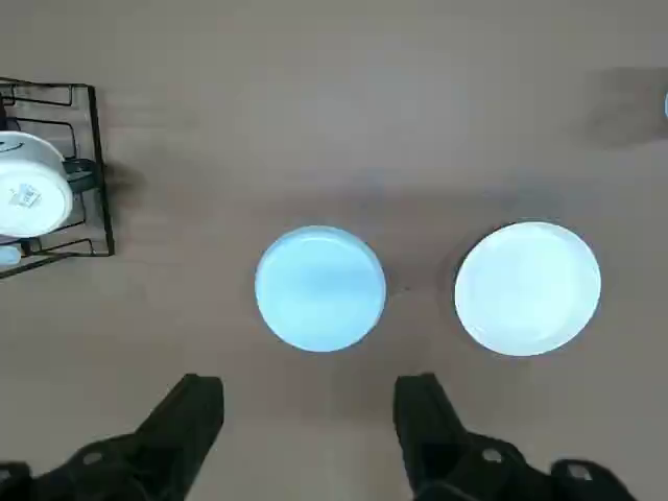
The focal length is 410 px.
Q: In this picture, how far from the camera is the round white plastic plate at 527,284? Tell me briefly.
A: 54 cm from the camera.
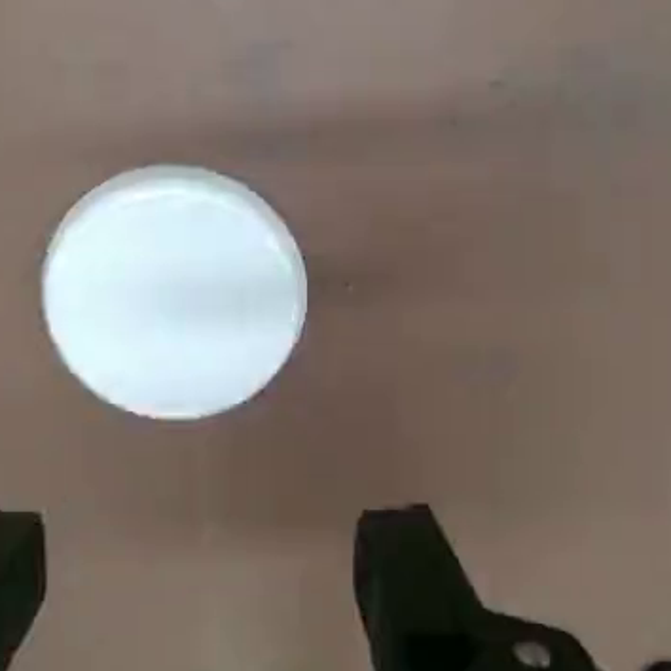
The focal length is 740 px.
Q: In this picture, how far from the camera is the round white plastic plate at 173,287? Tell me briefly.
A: 49 cm from the camera.
